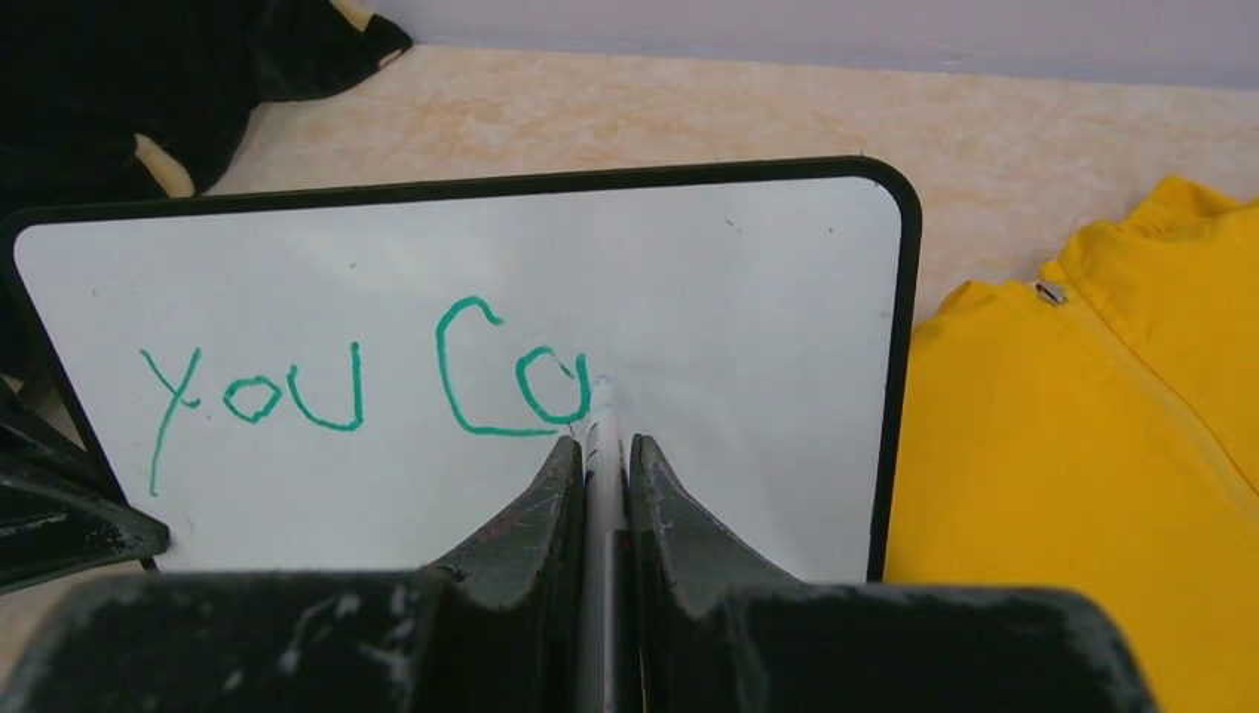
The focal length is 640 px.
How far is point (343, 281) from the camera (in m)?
0.21
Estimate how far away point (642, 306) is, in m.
0.20
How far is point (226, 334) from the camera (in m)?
0.22
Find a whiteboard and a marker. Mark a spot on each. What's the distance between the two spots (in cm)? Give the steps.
Whiteboard: at (334, 349), depth ≈ 21.9 cm
Marker: at (609, 687), depth ≈ 7.8 cm
Gap in the image plane ≈ 10.8 cm
Depth gap = 21.9 − 7.8 = 14.1 cm
Distance = √(gap in the image plane² + depth gap²) = √(10.8² + 14.1²) = 17.8 cm
